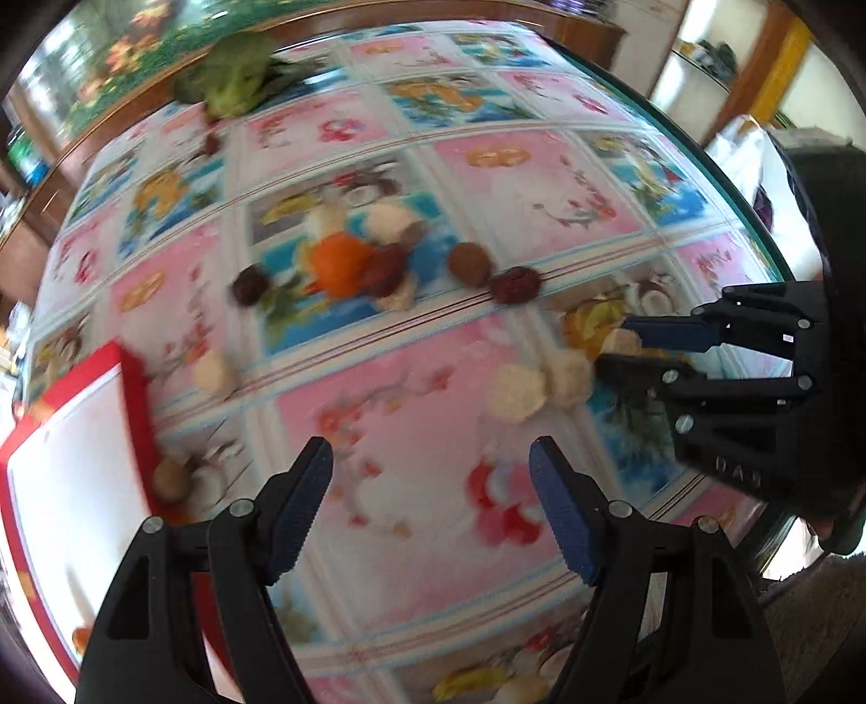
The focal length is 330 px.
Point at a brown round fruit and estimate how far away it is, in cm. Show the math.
Location: (470, 265)
Opposite edges: (450, 254), (490, 274)
Size in pixels = √((490 − 450)² + (274 − 254)²) = 45 px
True size ≈ 2.3 cm
Distance from the camera = focal length × true size ÷ size in pixels = 330 × 2.3 ÷ 45 = 16.9 cm
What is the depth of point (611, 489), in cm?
14.0
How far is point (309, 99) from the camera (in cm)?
25.5
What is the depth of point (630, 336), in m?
0.157
